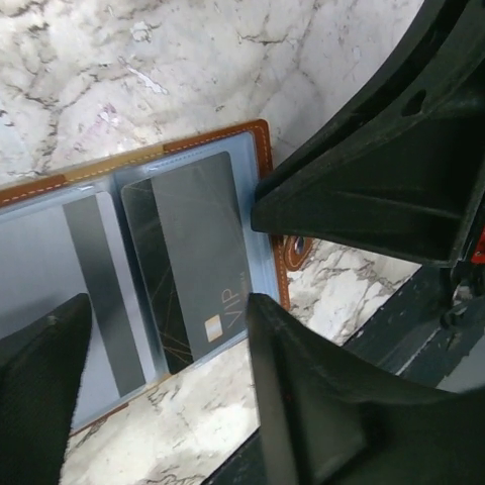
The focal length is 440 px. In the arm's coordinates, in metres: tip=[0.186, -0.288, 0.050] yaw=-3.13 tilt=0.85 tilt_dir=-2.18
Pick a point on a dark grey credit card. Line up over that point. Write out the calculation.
Dark grey credit card: pixel (181, 206)
Spot straight below the gripper: (129, 281)
Error right in the image ~ 0.023 m
Error up in the image ~ 0.029 m
Image right, in the arm's axes = (cos(yaw), sin(yaw)) = (cos(-3.13), sin(-3.13)) = (-1.000, -0.012)
Image up, in the arm's axes = (-sin(yaw), cos(yaw)) = (0.012, -1.000)
Move = error right * image right + error up * image up = 0.023 * (-1.000, -0.012) + 0.029 * (0.012, -1.000) = (-0.023, -0.029) m
Target = tip + move = (0.186, -0.288) + (-0.023, -0.029) = (0.163, -0.317) m
Distance to move = sqrt((-0.023)**2 + (-0.029)**2) = 0.037 m
Lined up before the move (within 0.02 m)? 0.037 >= 0.02, so no
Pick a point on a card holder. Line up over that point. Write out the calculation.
Card holder: pixel (47, 239)
Spot straight below the gripper: (129, 281)
Error right in the image ~ -0.031 m
Error up in the image ~ 0.020 m
Image right, in the arm's axes = (cos(yaw), sin(yaw)) = (cos(-3.13), sin(-3.13)) = (-1.000, -0.012)
Image up, in the arm's axes = (-sin(yaw), cos(yaw)) = (0.012, -1.000)
Move = error right * image right + error up * image up = -0.031 * (-1.000, -0.012) + 0.020 * (0.012, -1.000) = (0.031, -0.020) m
Target = tip + move = (0.186, -0.288) + (0.031, -0.020) = (0.217, -0.308) m
Distance to move = sqrt(0.031**2 + (-0.020)**2) = 0.037 m
Lined up before the move (within 0.02 m)? 0.037 >= 0.02, so no
